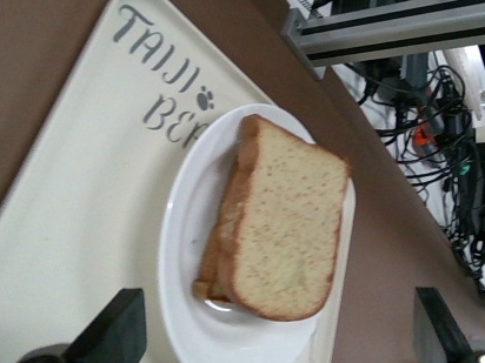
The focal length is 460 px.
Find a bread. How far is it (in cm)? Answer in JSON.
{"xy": [267, 263], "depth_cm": 33.4}
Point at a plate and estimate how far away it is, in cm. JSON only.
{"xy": [233, 351], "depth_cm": 34.8}
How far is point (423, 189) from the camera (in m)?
0.862
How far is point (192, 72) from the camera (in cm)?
35.7
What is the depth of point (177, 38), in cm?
34.5
